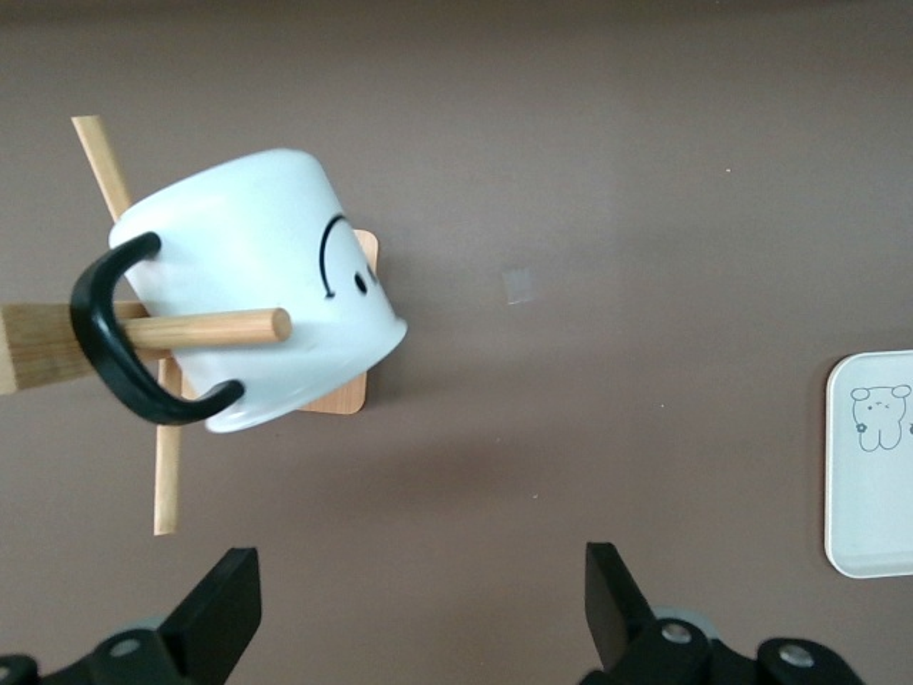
the cup at pixel (248, 234) width (real) = 10.5 cm.
